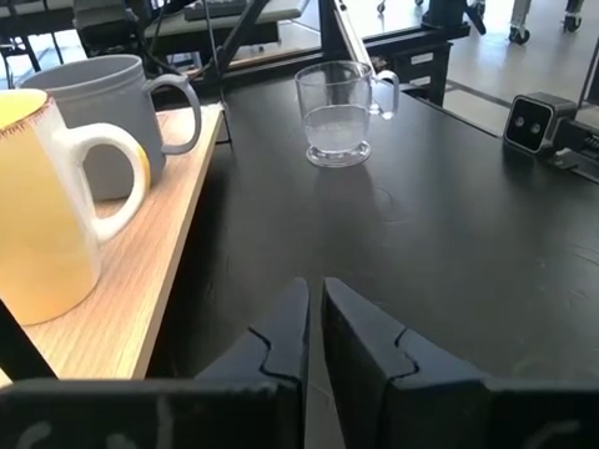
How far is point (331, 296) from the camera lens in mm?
91

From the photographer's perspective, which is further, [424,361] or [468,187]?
[468,187]

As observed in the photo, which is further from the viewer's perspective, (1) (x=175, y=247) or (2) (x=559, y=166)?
(2) (x=559, y=166)

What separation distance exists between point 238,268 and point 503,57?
3768mm

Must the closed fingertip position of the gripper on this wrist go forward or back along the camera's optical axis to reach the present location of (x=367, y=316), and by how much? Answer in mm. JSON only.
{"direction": "back", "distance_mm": 29}

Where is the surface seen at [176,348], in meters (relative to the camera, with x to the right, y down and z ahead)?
(-0.075, 0.075, 0.240)

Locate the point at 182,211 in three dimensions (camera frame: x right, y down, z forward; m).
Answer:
(-0.087, -0.010, 0.296)

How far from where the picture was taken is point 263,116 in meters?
0.55

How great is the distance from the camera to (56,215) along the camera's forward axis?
0.18 metres

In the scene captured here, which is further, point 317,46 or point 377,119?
point 317,46

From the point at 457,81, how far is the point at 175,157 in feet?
10.24

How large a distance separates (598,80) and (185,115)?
8.948ft

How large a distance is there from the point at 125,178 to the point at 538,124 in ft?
1.16

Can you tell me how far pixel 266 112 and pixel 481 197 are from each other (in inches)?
12.51

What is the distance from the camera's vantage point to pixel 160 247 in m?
0.26

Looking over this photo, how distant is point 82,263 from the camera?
20.8cm

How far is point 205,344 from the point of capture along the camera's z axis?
0.24 meters

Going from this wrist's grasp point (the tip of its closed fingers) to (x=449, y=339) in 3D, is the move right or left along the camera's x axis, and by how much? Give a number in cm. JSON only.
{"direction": "right", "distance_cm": 7.9}

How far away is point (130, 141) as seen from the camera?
0.20m

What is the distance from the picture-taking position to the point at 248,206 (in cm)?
36.2

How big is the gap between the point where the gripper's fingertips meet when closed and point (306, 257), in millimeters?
188

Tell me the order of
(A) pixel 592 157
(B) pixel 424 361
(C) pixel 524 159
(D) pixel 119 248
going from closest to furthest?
(B) pixel 424 361
(D) pixel 119 248
(A) pixel 592 157
(C) pixel 524 159

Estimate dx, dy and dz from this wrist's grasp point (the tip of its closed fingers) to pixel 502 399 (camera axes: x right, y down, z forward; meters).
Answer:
(0.014, -0.005, -0.074)

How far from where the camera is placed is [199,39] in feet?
2.89

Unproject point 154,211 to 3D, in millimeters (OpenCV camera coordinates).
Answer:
(-109, -10, 296)

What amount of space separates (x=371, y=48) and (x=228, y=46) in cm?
25.6

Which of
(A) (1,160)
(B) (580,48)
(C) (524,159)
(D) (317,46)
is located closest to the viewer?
(A) (1,160)
